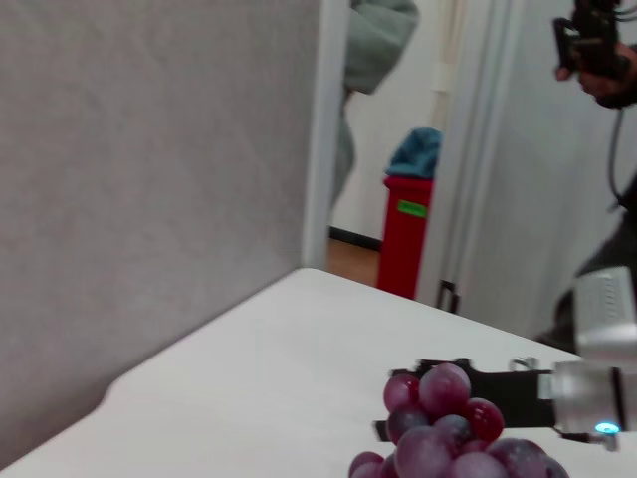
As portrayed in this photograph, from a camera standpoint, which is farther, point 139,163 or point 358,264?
point 358,264

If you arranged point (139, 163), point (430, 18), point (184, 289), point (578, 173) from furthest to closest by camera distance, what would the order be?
point (430, 18)
point (578, 173)
point (184, 289)
point (139, 163)

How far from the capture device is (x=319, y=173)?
0.888 meters

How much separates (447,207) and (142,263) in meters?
0.999

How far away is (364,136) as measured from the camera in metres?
2.584

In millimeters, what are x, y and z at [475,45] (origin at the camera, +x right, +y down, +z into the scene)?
(346, -416, 1293)

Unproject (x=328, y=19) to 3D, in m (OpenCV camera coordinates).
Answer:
(0.022, -0.291, 0.798)

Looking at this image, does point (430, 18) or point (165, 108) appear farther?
point (430, 18)

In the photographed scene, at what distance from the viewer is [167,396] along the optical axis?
620 mm

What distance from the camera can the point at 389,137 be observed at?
2.510m

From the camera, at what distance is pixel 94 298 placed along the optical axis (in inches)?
22.87

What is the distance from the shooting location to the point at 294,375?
0.665 m

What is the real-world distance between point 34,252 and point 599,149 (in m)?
1.089

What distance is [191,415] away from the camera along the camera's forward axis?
597mm

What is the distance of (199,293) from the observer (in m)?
0.708

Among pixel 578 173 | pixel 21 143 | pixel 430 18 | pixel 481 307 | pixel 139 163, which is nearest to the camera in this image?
pixel 21 143

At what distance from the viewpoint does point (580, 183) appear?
49.78 inches

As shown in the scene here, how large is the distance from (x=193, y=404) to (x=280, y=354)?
123mm

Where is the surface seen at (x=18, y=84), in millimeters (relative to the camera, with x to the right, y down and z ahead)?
(-215, -116, 450)

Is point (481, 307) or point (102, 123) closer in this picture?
point (102, 123)

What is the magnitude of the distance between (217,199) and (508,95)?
85.8 cm

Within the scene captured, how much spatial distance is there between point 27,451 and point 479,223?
1.120 m

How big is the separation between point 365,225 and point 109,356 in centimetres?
215.6
